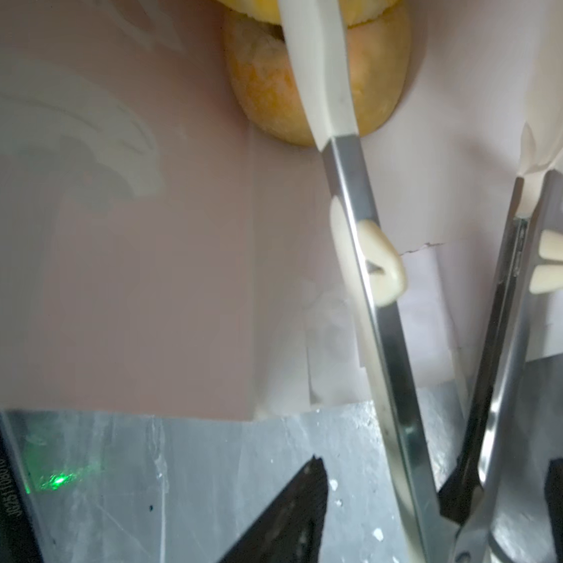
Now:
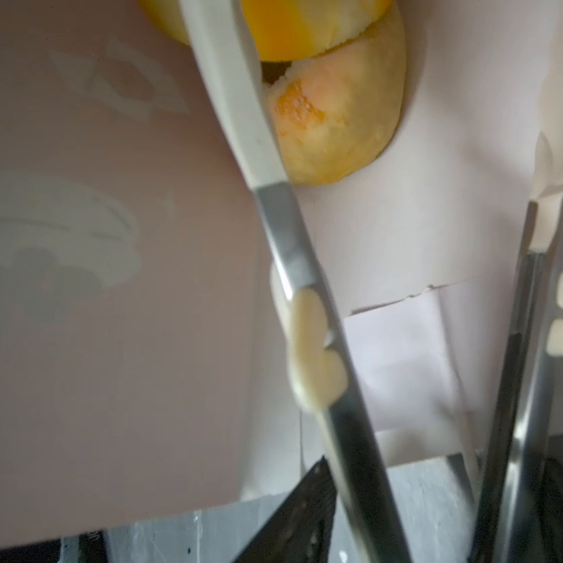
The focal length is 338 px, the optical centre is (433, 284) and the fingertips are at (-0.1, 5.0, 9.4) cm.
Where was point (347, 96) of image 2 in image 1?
[365, 68]
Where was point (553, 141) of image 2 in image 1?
[536, 131]
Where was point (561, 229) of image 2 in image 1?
[542, 199]
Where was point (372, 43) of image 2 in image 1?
[388, 27]
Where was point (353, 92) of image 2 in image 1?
[370, 66]
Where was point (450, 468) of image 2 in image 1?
[443, 394]
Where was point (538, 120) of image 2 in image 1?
[523, 113]
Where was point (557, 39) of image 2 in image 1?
[542, 48]
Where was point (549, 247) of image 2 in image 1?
[533, 212]
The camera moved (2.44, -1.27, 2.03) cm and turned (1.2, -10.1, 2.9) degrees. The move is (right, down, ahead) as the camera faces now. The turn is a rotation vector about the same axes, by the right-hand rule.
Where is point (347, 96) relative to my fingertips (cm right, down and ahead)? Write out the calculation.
In image 1: (365, 68)
Lens distortion: small
With the camera's turn undone = (365, 68) rotated by (-1.2, 10.1, -2.9) degrees = (416, 85)
Parallax in x = 416 - 347 = 69 px
Pixels from centre = 416 - 433 = -17 px
Depth = (focal length * move right - pixels from centre * move ahead) / parallax = (338 * 2.44 - (-17) * 2.03) / 69 = (824.72 - (-34.51)) / 69 = 859.23 / 69 = 12.5 cm
Right of the camera ≈ -3.2 cm
Down from the camera ≈ -6.6 cm
Offset = (right, down, depth) - fingertips = (-3.2, -6.6, 12.5) - (-0.1, 5.0, 9.4) = (-3.1, -11.6, 3.1) cm
If I closed now, would that point be between the fingertips? no
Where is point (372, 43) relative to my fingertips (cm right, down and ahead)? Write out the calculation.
In image 1: (388, 27)
Lens distortion: small
With the camera's turn undone = (388, 27) rotated by (-1.2, 10.1, -2.9) degrees = (436, 42)
Parallax in x = 436 - 372 = 64 px
Pixels from centre = 436 - 433 = 3 px
Depth = (focal length * move right - pixels from centre * move ahead) / parallax = (338 * 2.44 - 3 * 2.03) / 64 = (824.72 - 6.09) / 64 = 818.63 / 64 = 12.8 cm
Right of the camera ≈ -2.3 cm
Down from the camera ≈ -8.6 cm
Offset = (right, down, depth) - fingertips = (-2.3, -8.6, 12.8) - (-0.1, 5.0, 9.4) = (-2.2, -13.6, 3.4) cm
If I closed now, would that point be between the fingertips? no
